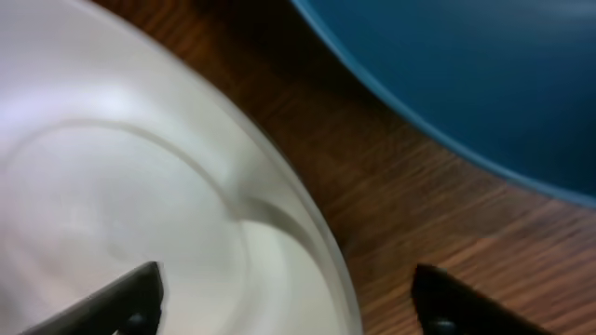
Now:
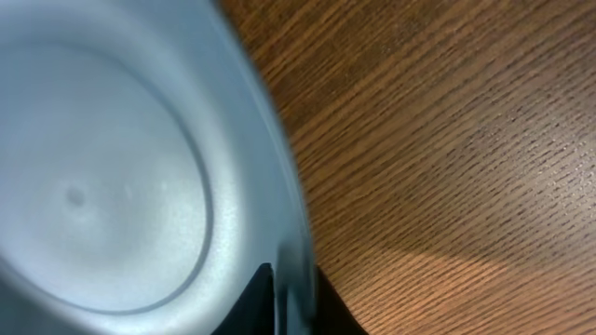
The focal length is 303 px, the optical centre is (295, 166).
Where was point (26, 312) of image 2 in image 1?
out of view
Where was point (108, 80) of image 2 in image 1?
out of view
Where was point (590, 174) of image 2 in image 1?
out of view
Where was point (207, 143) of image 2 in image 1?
out of view
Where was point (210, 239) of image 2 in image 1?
out of view
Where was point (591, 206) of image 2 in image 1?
out of view
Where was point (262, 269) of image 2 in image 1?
on the gripper
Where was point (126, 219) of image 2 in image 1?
out of view
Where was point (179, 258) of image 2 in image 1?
out of view
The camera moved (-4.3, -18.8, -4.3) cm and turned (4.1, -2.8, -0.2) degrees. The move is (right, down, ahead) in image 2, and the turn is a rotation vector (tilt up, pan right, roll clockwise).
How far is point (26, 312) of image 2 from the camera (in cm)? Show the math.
Same point in image 1: out of view, so can't triangulate
Estimated depth ≈ 14.7 cm
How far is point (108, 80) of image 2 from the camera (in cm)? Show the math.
Same point in image 1: out of view, so can't triangulate
Estimated depth ≈ 11.0 cm
